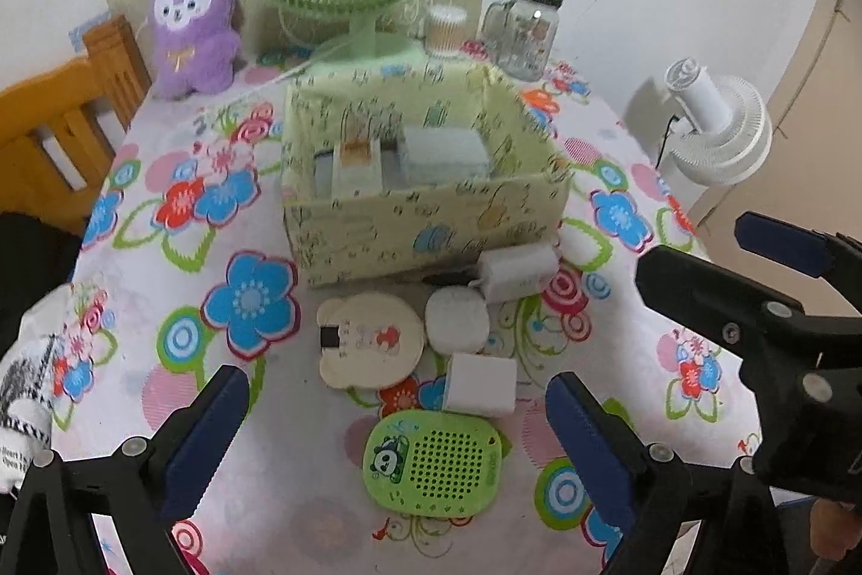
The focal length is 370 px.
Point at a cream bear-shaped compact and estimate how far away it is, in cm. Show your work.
Position in the image: (370, 342)
Edges: (322, 342), (425, 337)
Size in the image = √((425 − 322)² + (342 − 337)²) = 103 px
Real size ≈ 7.4 cm
Distance from the camera = focal length × real size ÷ size in the image = 370 × 7.4 ÷ 103 = 26.6 cm
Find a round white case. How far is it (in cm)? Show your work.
Position in the image: (456, 320)
Edges: (424, 323), (489, 317)
Size in the image = √((489 − 424)² + (323 − 317)²) = 65 px
Real size ≈ 4.7 cm
Distance from the camera = focal length × real size ÷ size in the image = 370 × 4.7 ÷ 65 = 26.8 cm
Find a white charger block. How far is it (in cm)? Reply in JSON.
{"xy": [518, 270], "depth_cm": 25.2}
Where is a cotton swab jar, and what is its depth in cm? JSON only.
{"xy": [446, 31], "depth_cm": 45.4}
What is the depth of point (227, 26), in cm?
38.8
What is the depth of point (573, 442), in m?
0.083
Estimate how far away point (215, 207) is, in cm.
32.6
